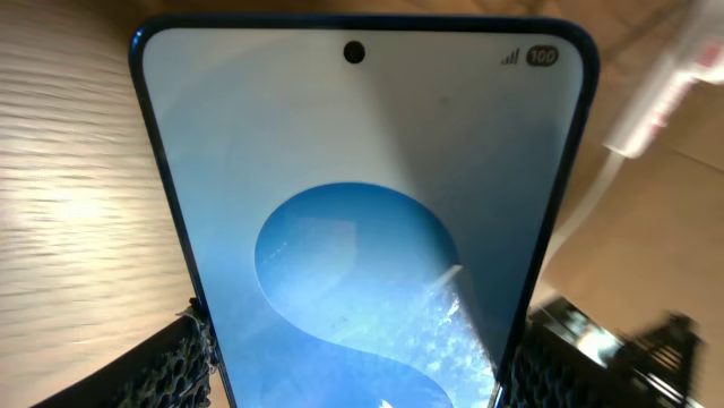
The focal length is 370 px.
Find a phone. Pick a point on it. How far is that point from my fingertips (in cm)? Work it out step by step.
Where the fingertips would meet: at (361, 334), depth ≈ 9.5 cm
Phone: at (365, 137), depth ≈ 6.5 cm
Forward = object depth − fingertip depth = 6.5 − 9.5 = -3.0 cm
Right of the fingertips ≈ 0.1 cm
Down from the fingertips ≈ -4.5 cm
Straight-line distance = √(forward² + right² + down²) = √((-3.0)² + 0.1² + (-4.5)²) = 5.4 cm
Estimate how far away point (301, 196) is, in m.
0.07
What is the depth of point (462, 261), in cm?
7.5
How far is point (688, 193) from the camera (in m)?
0.73
